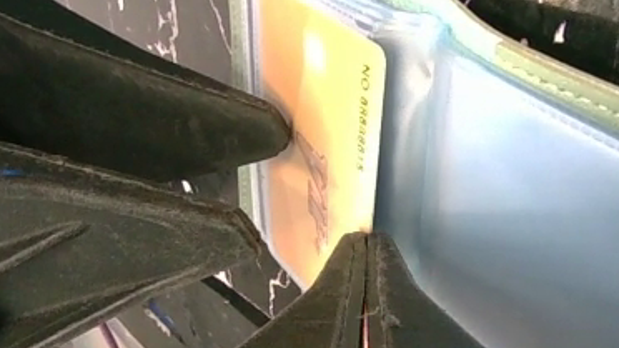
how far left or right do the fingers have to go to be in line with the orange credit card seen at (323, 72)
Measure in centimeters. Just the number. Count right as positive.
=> -1.0
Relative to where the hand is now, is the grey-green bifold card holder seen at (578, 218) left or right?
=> right
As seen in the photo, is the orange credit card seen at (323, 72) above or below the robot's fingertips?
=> above
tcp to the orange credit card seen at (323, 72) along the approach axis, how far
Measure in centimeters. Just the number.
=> 2.9
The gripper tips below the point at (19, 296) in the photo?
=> no
